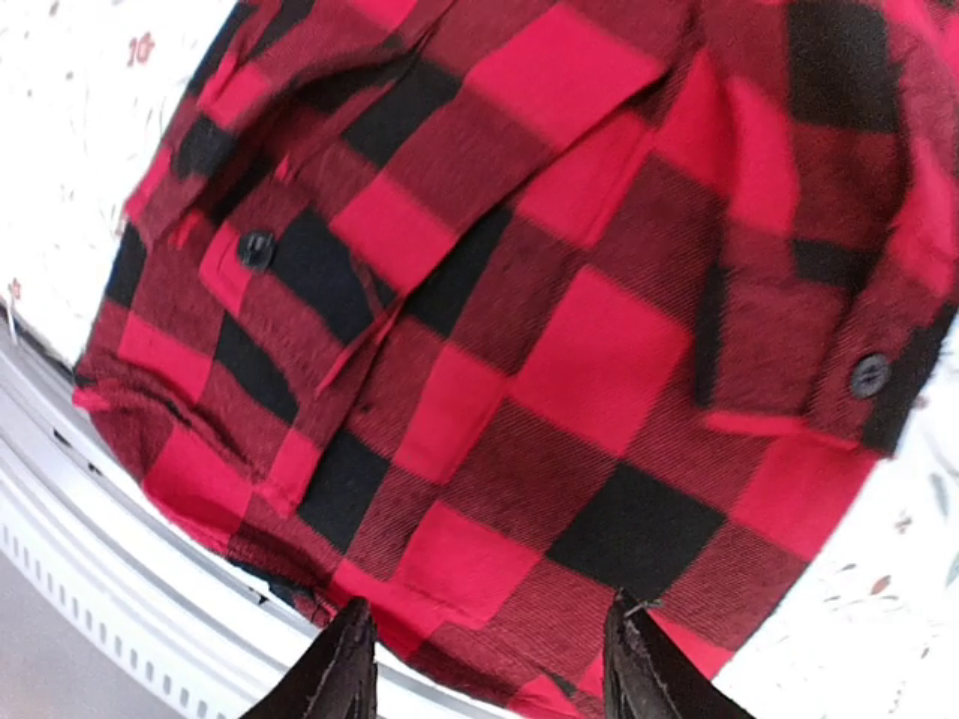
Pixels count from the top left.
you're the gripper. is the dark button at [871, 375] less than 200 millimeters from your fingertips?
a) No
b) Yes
b)
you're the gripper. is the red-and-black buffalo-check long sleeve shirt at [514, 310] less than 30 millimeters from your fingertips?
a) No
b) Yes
a)
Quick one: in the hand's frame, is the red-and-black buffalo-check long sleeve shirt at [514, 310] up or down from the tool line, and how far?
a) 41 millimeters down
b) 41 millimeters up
b)
